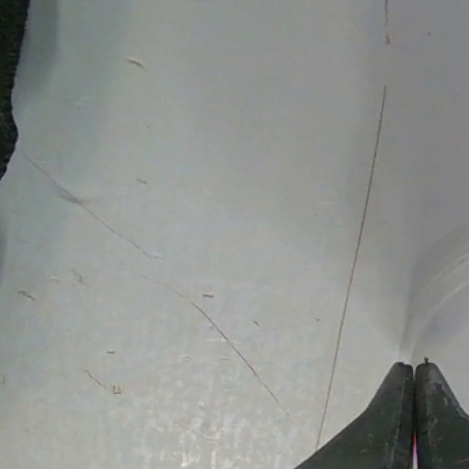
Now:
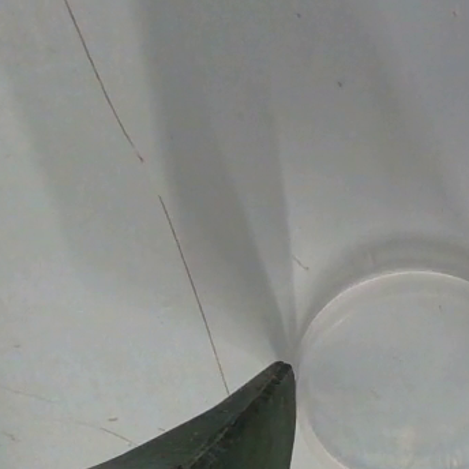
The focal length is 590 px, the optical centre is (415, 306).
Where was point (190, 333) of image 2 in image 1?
[340, 234]
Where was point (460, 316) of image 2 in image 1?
out of view
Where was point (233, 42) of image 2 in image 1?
out of view
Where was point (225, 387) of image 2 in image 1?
[344, 304]
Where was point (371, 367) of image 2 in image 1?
out of view
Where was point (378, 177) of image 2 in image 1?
out of view
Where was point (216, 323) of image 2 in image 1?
[370, 234]
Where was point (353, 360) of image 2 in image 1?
out of view
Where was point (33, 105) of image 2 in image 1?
out of view
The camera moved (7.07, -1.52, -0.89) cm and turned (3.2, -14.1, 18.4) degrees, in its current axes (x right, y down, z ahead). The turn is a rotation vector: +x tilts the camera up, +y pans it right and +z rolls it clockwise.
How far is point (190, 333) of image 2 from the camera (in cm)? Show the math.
Match in image 1: (340, 234)
Lens distortion: small
With the camera's turn undone = (340, 234) rotated by (-3.2, 14.1, -18.4) degrees = (470, 271)
Disparity in x = 470 - 190 = 280 px
Pixels from centre = 470 - 415 = 55 px
Depth = (focal length · move right - pixels from centre · move ahead) / disparity = (590 · 7.07 - 55 · (-0.89)) / 280 = (4171.3 - (-48.95)) / 280 = 4220.25 / 280 = 15.1 cm
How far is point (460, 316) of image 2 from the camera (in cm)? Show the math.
Match in image 1: out of view, so can't triangulate
Depth ≈ 15.1 cm
